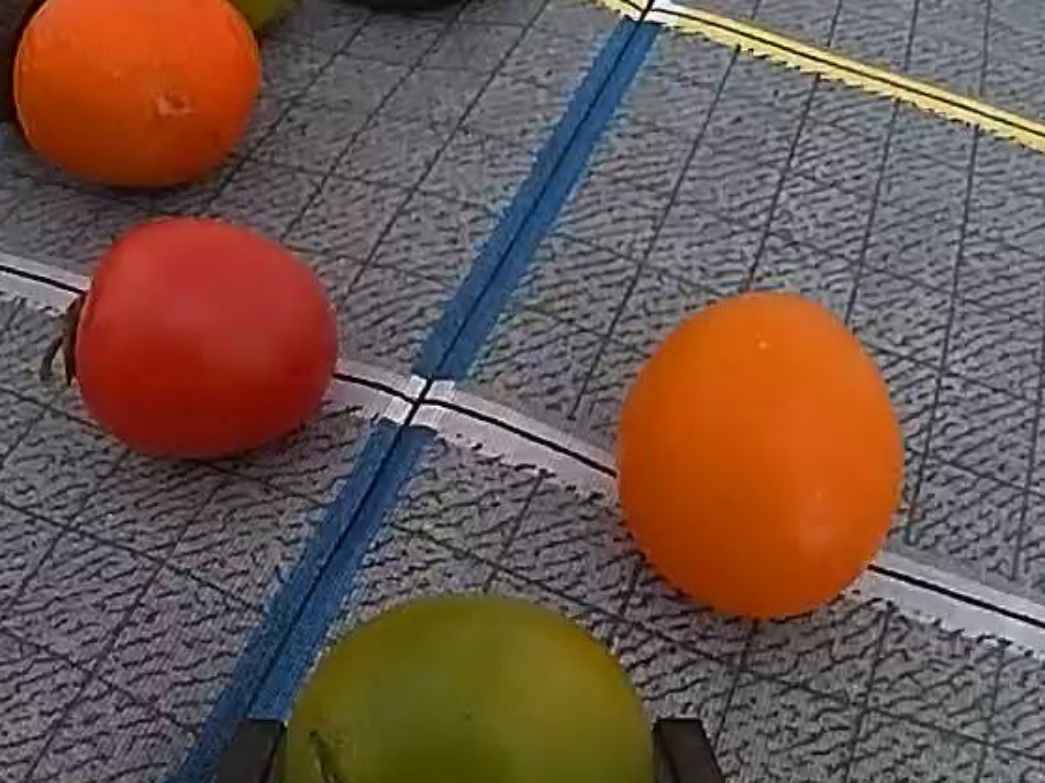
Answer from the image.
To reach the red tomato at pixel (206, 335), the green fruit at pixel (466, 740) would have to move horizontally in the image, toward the left.
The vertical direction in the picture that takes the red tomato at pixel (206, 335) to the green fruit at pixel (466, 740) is down.
